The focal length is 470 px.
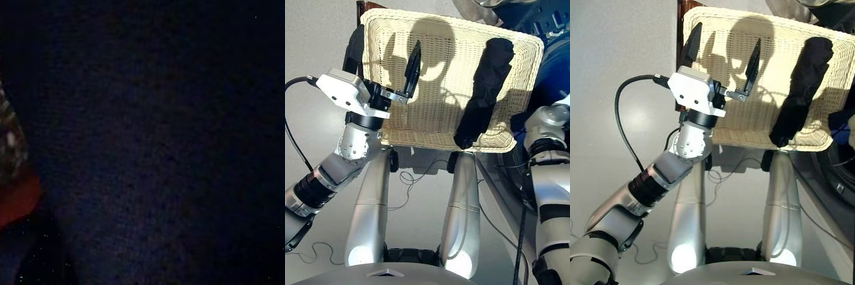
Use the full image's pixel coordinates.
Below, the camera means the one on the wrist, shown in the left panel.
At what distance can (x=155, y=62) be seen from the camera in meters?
0.065

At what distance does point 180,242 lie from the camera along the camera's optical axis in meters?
0.069

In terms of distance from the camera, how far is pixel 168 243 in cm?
6.9

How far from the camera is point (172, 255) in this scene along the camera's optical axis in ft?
0.227

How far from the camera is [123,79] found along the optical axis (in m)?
0.066

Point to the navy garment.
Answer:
(175,95)

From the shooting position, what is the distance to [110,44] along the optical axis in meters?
0.066

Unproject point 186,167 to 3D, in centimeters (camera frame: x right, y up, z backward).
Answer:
(0.6, -0.3, -6.7)

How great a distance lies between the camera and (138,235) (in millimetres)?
69

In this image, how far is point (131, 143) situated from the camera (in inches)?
2.64
